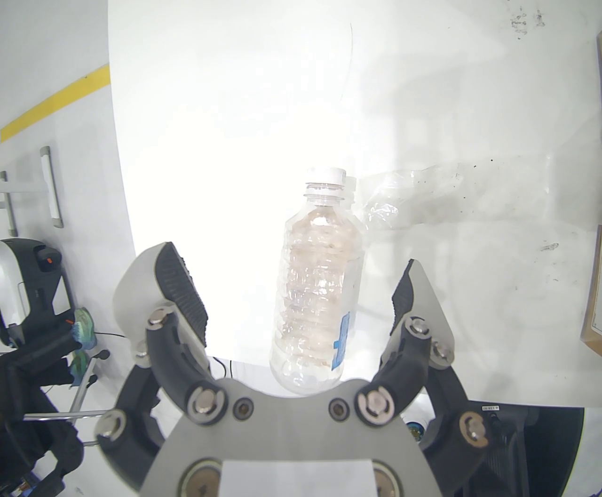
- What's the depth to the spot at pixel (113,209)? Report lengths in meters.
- It's roughly 1.133 m from the lens.
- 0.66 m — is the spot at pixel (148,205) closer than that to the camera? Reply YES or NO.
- YES.
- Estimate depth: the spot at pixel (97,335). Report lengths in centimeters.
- Estimated at 140.0 cm.
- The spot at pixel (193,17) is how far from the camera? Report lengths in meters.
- About 0.204 m from the camera.
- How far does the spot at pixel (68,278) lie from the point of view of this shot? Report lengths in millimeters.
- About 1376 mm from the camera.
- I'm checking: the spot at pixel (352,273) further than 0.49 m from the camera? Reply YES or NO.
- NO.
